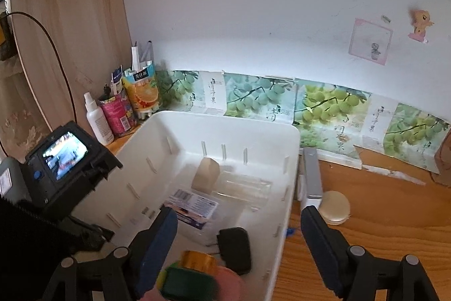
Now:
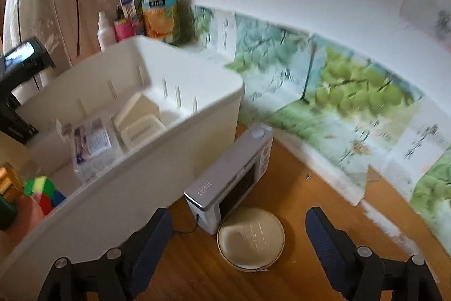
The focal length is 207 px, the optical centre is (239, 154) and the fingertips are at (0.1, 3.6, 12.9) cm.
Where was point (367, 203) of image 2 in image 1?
[365, 164]
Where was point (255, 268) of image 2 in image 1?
[346, 216]
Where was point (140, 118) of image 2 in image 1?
[218, 175]
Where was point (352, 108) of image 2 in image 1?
[329, 117]
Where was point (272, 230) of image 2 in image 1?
[341, 197]
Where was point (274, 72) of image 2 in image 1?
[267, 110]
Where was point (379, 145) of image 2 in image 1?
[353, 131]
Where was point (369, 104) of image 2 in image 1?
[340, 110]
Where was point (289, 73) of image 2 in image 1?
[279, 108]
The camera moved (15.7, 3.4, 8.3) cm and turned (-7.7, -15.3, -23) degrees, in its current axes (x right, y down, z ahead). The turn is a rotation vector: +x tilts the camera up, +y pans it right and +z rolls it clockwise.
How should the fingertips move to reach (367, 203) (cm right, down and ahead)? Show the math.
Match in image 1: (365, 164)
Lens distortion: too large to triangulate
Depth ≈ 18.7 cm
Right of the camera ≈ 13.7 cm
Down from the camera ≈ 5.2 cm
From the fingertips = (right, down, depth) − fingertips = (13.7, 5.2, 18.7) − (0.1, 3.6, 12.9) = (13.6, 1.6, 5.8) cm
Between the fingers? no
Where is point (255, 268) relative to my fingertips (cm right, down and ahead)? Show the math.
Match in image 1: (346, 216)
Lens distortion: too large to triangulate
Depth ≈ 13.6 cm
Right of the camera ≈ 1.2 cm
Down from the camera ≈ 8.4 cm
From the fingertips = (right, down, depth) − fingertips = (1.2, 8.4, 13.6) − (0.1, 3.6, 12.9) = (1.1, 4.8, 0.7) cm
Between the fingers? no
